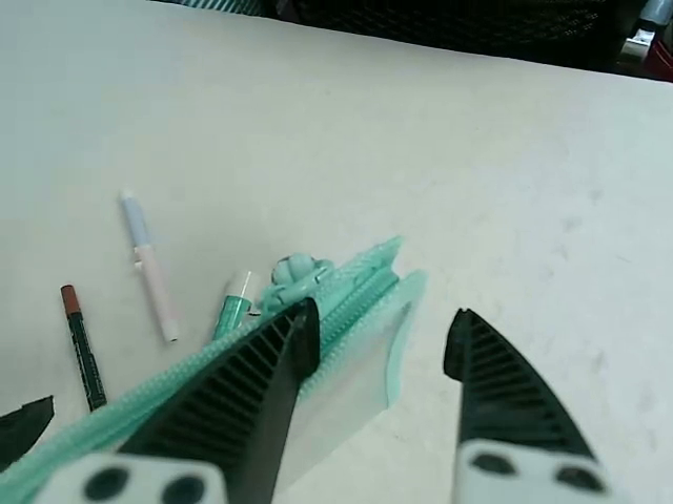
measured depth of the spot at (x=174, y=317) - 28.9 cm
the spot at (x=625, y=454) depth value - 26.0 cm
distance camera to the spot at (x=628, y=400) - 26.5 cm
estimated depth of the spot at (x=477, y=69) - 31.5 cm
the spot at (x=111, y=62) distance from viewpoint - 33.0 cm
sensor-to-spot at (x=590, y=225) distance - 28.8 cm
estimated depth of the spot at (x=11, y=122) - 32.5 cm
